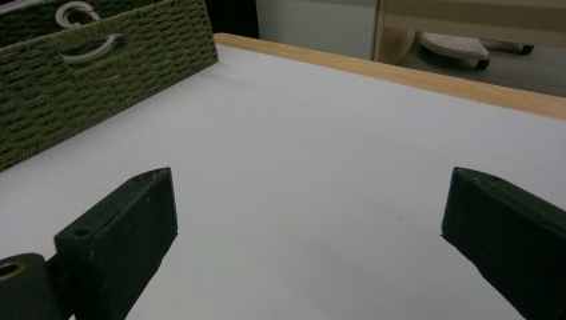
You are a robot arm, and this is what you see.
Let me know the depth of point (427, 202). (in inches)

roughly 10.0 inches

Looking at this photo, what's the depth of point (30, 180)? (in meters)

roughly 0.332 meters

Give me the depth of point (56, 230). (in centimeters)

roughly 27.3 centimeters

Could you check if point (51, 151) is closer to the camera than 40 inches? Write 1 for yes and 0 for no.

1

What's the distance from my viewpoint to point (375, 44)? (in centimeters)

roughly 143.1 centimeters

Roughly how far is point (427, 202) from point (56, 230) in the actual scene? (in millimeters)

roughly 344 millimeters

